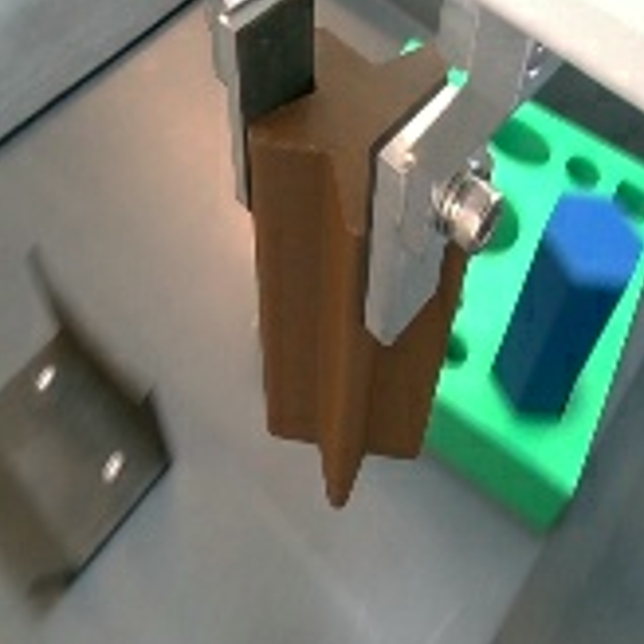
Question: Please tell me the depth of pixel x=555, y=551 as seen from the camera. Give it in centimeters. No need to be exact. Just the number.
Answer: 38

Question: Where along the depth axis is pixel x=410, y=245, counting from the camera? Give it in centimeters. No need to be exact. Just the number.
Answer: 12

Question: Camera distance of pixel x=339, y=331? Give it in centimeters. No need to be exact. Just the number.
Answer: 15

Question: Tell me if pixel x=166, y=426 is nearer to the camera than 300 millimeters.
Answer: No

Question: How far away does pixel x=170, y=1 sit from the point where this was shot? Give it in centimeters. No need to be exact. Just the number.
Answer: 62

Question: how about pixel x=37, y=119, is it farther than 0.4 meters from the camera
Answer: Yes

